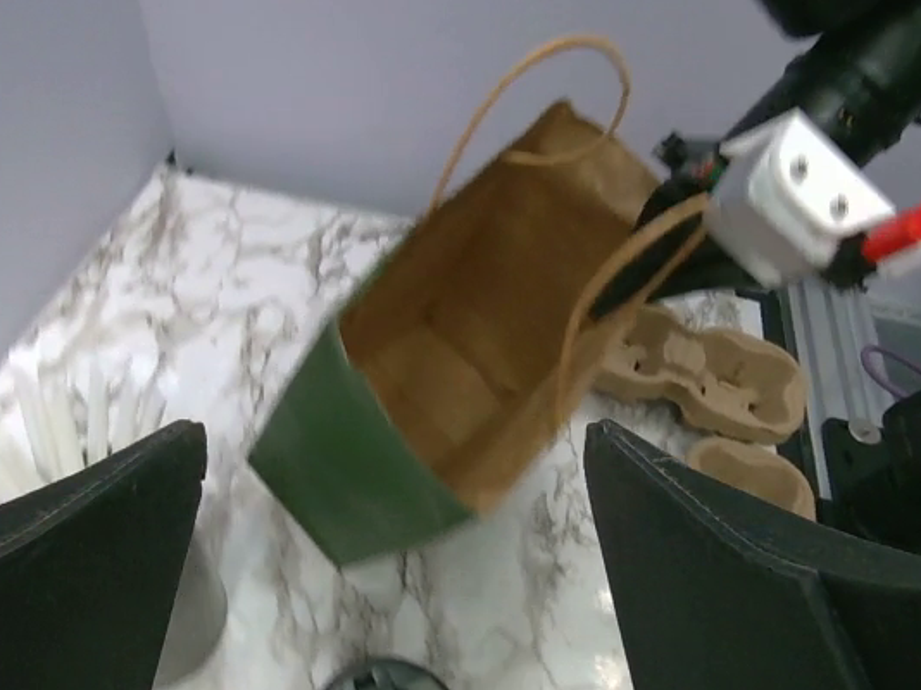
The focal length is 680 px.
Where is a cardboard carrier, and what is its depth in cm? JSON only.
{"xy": [447, 371], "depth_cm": 56.3}
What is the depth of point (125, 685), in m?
0.110
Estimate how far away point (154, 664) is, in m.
0.123
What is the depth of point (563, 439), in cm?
61.2
